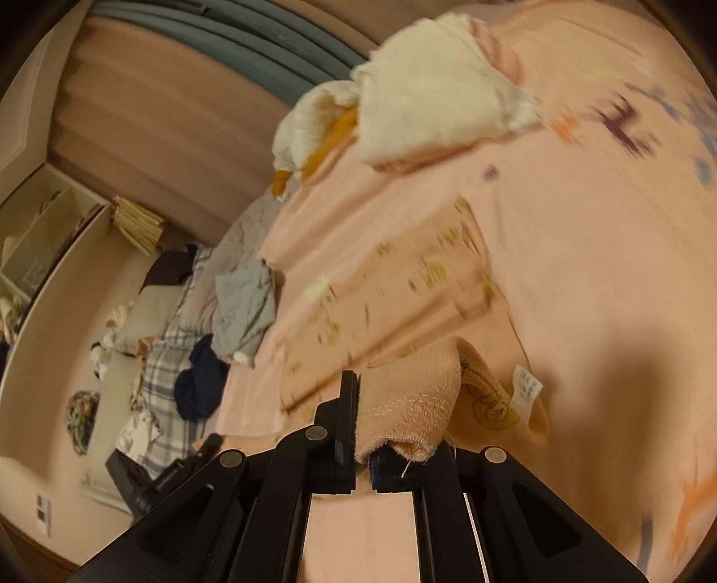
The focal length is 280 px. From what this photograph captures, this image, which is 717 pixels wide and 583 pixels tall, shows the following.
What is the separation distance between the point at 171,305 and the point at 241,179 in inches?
28.37

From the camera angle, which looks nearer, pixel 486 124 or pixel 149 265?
pixel 486 124

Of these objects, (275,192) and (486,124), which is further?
(275,192)

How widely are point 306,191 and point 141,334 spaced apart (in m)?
1.030

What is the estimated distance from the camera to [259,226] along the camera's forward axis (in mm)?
1046

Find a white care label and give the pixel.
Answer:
(527, 388)

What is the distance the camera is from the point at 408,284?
0.322 m

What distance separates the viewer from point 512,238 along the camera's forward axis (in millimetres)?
227

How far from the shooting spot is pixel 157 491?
16.6 cm

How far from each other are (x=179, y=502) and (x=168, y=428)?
3.035ft

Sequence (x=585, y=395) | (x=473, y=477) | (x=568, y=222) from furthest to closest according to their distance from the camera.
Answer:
(x=568, y=222)
(x=585, y=395)
(x=473, y=477)

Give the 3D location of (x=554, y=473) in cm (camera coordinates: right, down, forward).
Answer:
(12.7, 10.8, 12.1)

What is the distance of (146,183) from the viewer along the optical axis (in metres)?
1.096

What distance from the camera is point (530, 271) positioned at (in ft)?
0.659

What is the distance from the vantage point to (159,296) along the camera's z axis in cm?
111.1

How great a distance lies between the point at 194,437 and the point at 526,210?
0.995 metres

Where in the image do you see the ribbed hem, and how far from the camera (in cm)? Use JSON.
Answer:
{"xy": [412, 413], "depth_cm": 7.5}

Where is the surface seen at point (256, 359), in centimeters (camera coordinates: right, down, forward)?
(-23.6, 12.2, 60.4)

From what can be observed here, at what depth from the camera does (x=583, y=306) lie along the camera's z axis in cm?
15.4
